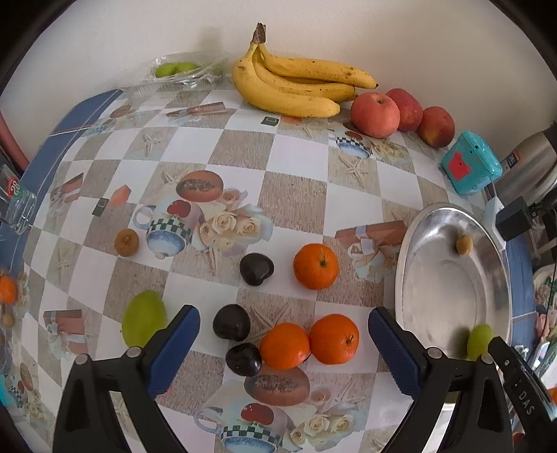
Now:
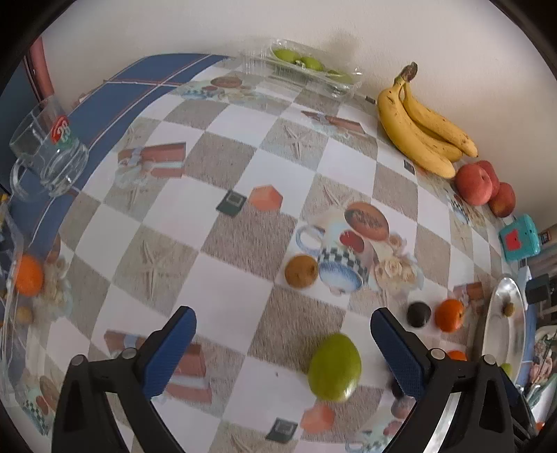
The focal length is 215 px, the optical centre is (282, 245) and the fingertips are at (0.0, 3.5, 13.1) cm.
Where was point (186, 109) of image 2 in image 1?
[86, 146]
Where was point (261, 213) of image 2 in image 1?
[115, 208]
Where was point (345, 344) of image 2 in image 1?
[146, 298]
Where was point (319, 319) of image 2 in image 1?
[146, 281]
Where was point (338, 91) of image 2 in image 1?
[191, 82]
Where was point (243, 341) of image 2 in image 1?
[101, 304]
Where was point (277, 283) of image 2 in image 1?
[119, 257]
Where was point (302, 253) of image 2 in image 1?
[129, 228]
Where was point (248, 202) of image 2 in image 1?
[109, 203]
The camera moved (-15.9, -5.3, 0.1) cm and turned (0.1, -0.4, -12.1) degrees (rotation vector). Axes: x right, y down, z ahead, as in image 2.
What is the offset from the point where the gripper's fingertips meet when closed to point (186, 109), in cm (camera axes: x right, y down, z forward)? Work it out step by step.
Match in image 1: (86, 146)
Lens distortion: too large to triangulate
Depth ~ 21.6 cm
Right of the camera ~ -12.3 cm
Down from the camera ~ -17.6 cm
Offset = (right, down, depth) - fingertips = (-12.3, -17.6, 21.6) - (0.0, 3.5, 13.1) = (-12.3, -21.1, 8.5) cm
Would closing now pinch that exact spot? no
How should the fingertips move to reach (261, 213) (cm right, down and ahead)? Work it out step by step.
Match in image 1: (115, 208)
Lens distortion: too large to triangulate
Depth ~ 18.8 cm
Right of the camera = (x - centre x) * depth / focal length = (261 - 282) * 18.8 / 215 = -1.8 cm
Down from the camera = (y - centre y) * depth / focal length = (213 - 245) * 18.8 / 215 = -2.8 cm
Offset = (right, down, depth) - fingertips = (-1.8, -2.8, 18.8) - (0.0, 3.5, 13.1) = (-1.8, -6.3, 5.7) cm
Would closing now pinch that exact spot? no
